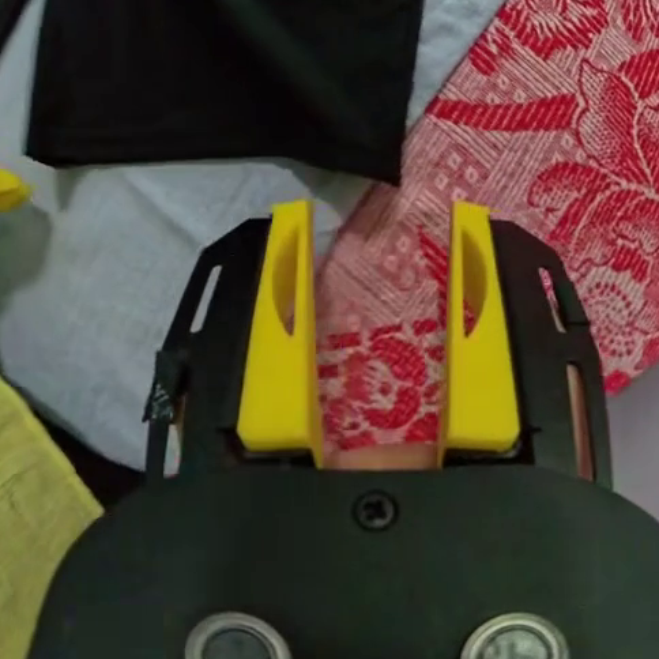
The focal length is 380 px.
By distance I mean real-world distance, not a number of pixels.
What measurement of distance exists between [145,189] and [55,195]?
0.427 feet

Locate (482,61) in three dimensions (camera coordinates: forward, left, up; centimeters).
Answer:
(26.0, -13.5, 23.1)

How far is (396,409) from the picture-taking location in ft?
1.262

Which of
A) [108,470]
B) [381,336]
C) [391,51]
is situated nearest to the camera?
[391,51]

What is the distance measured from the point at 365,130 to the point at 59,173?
348 mm

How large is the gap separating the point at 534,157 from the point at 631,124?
0.116 metres

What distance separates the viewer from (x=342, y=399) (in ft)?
1.279

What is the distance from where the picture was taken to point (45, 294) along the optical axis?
41.6 cm

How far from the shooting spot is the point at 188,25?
27.2 centimetres

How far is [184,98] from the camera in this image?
0.306 m

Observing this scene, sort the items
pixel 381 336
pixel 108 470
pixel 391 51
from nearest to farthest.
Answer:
1. pixel 391 51
2. pixel 381 336
3. pixel 108 470

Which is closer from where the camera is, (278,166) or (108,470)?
(278,166)

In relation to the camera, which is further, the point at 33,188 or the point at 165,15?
the point at 33,188

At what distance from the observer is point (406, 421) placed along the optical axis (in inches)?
15.27

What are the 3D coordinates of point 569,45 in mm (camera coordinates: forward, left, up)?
(238, -224, 252)

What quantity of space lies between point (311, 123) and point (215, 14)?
149 millimetres

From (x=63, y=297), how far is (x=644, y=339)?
66.3cm

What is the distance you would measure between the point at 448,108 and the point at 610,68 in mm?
177

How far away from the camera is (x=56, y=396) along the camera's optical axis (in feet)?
1.584

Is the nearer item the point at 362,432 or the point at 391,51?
the point at 391,51

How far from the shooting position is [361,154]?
0.295m

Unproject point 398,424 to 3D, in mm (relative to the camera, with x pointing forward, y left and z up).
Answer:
(390, -68, -99)

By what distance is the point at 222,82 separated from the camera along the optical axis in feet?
0.970
